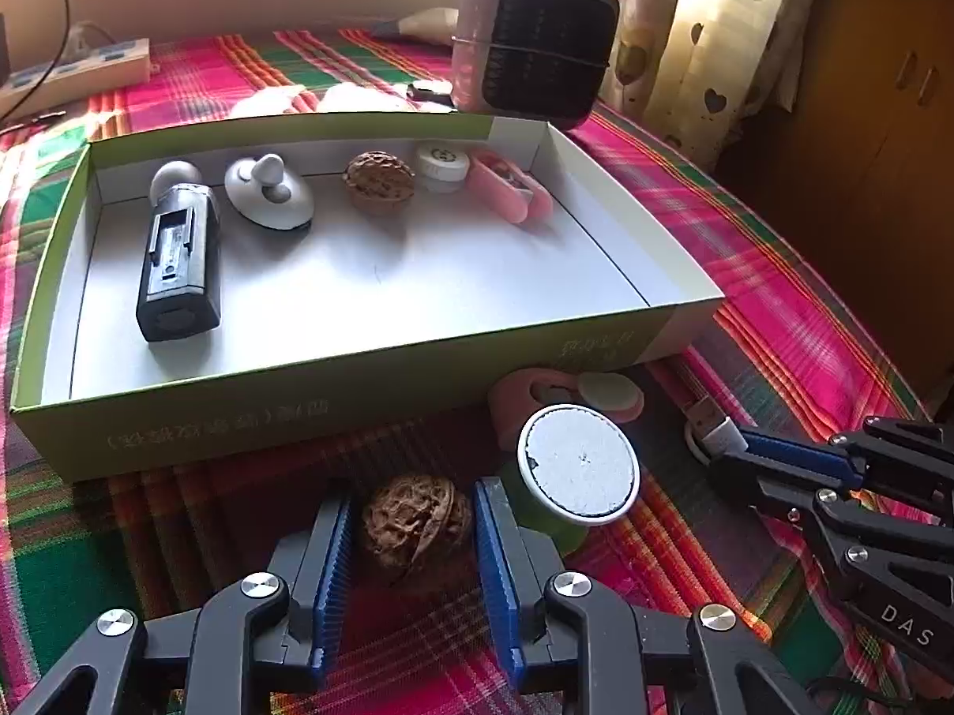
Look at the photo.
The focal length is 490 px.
### Cutting away the image from the bottom up, is the walnut at (415, 521) gone before the white round gadget at (262, 189)?
yes

### Would the walnut at (415, 521) need a longer hook than the white round gadget at (262, 189) to pull it in to the camera?
no

### If the photo is flipped horizontally, on which side of the white round gadget at (262, 189) would the walnut at (415, 521) appear: right or left?
left

### Suppose a light puff of air blows the walnut at (415, 521) slightly toward the camera's left. Do the walnut at (415, 521) and the white round gadget at (262, 189) end up closer together or further apart?
closer together

### When handing tools across in bottom-to-top image order, which of the walnut at (415, 521) or the white round gadget at (262, 189) passes over last?
the white round gadget

### Suppose the walnut at (415, 521) were placed in the white round gadget at (262, 189)'s spot. Would it appear larger in the camera image than it does now?
no

